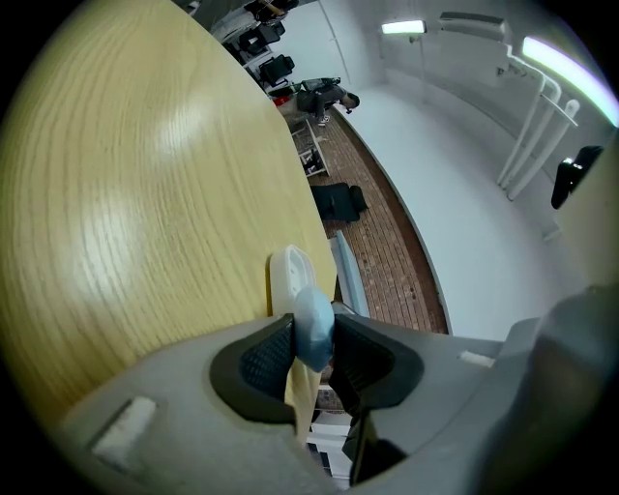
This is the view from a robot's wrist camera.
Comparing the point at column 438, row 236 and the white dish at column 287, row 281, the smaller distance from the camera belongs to the white dish at column 287, row 281.
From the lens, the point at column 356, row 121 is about 7 ft away.
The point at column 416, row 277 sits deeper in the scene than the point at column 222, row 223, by 4 ft.
